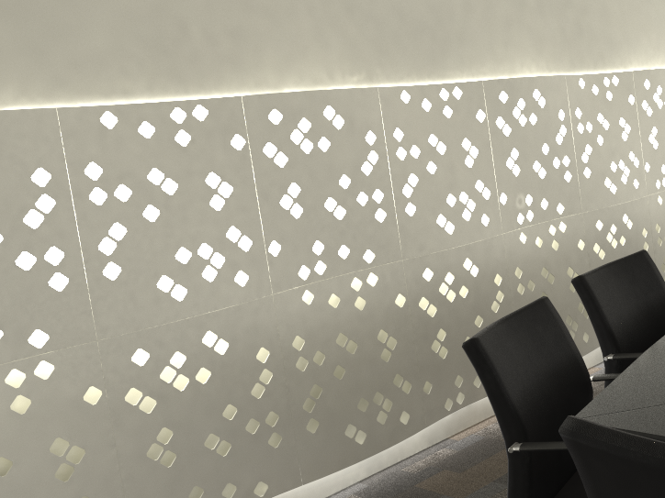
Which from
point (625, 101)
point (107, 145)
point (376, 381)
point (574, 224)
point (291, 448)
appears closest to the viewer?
point (107, 145)

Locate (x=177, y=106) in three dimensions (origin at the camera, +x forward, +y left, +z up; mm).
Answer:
(2505, 471, 435)

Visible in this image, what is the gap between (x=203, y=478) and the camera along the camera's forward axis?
8.32ft

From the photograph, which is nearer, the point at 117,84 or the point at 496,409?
the point at 496,409

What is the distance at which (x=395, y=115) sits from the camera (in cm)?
305

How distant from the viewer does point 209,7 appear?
8.61ft

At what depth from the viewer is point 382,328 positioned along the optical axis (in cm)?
299

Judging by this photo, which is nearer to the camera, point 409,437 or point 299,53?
point 299,53

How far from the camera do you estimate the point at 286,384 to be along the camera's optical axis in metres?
2.72

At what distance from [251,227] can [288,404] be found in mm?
601

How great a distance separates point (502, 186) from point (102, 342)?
72.0 inches

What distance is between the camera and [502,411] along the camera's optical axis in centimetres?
163

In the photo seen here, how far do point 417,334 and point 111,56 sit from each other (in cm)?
148

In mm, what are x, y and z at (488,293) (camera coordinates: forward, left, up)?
(3344, -644, -183)

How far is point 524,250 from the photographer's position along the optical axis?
3.52 m

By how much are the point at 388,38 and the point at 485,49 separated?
57 centimetres

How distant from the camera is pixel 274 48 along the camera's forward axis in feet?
9.11

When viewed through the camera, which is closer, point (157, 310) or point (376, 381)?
point (157, 310)

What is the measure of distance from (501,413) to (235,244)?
1207mm

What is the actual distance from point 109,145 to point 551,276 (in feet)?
7.15

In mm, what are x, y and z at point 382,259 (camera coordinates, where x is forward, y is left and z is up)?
(3004, -185, -37)

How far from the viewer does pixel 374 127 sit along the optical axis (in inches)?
117

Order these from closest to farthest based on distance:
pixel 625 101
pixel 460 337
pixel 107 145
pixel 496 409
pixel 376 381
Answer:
pixel 496 409
pixel 107 145
pixel 376 381
pixel 460 337
pixel 625 101
